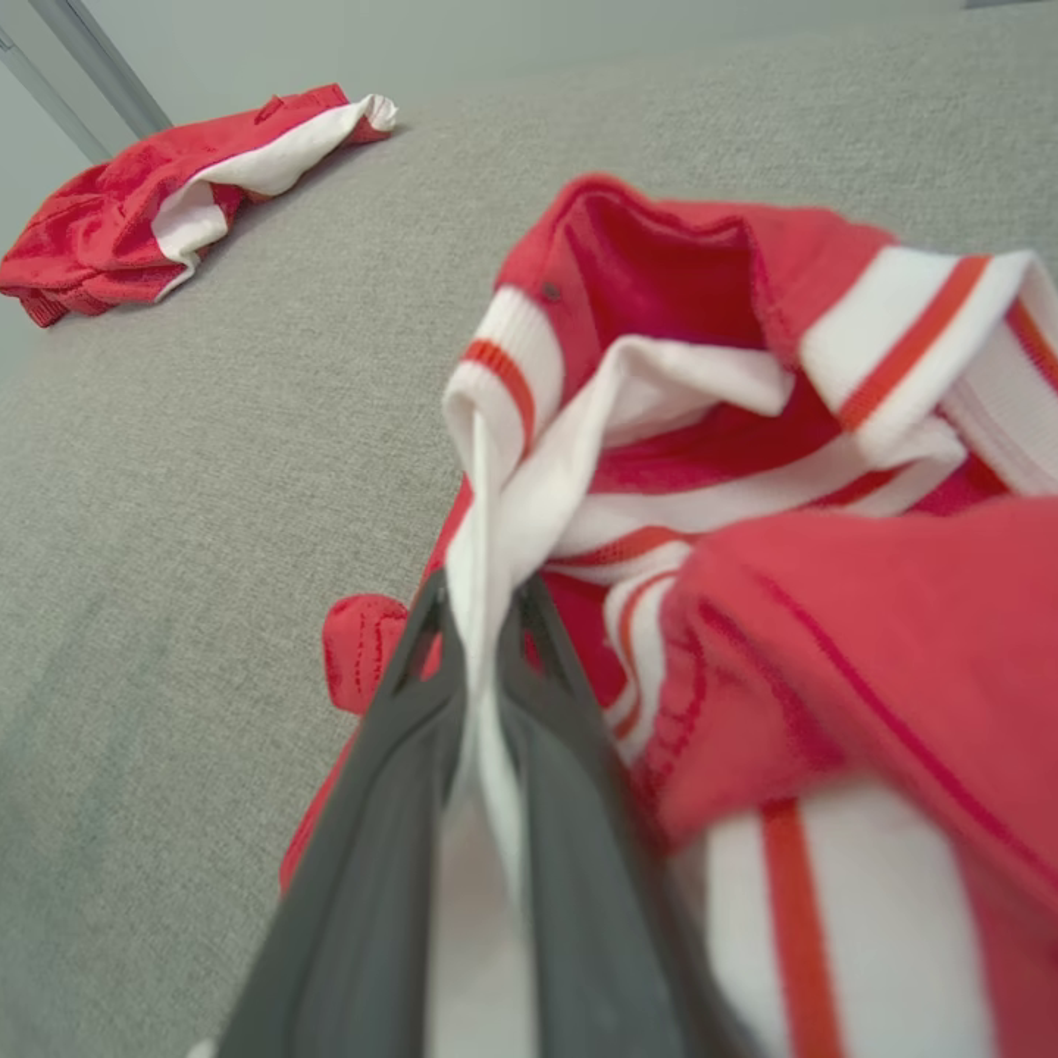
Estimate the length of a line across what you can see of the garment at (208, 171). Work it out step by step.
Actual size ≈ 24.6 cm
Opposite edges: (22, 305), (330, 85)
Apparent size = sqrt((330 - 22)^2 + (305 - 85)^2) = 379 px
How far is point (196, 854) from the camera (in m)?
0.210
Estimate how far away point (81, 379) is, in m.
0.404
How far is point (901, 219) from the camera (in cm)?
20.8
